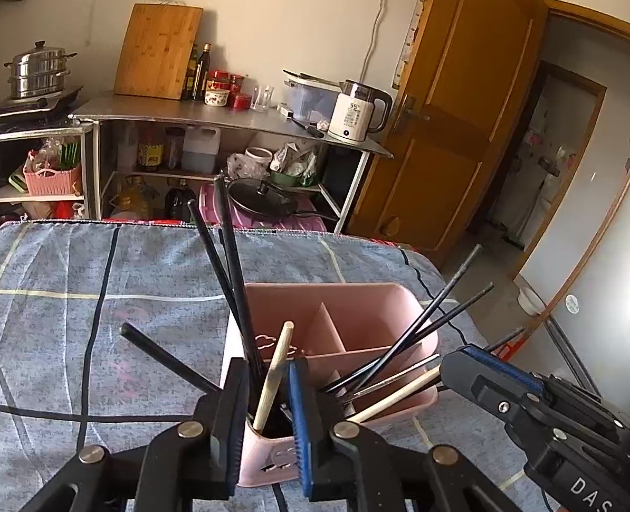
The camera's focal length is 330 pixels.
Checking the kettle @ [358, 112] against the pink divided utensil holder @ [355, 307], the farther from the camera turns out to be the kettle.
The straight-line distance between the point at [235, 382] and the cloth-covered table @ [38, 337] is 0.295 m.
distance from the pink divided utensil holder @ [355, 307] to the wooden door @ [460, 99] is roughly 1.474 m
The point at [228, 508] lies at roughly 0.191 m from the camera.
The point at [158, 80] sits 1.121 m from the camera.
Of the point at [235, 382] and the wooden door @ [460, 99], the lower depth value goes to the point at [235, 382].
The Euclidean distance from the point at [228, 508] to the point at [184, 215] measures 1.436 m.
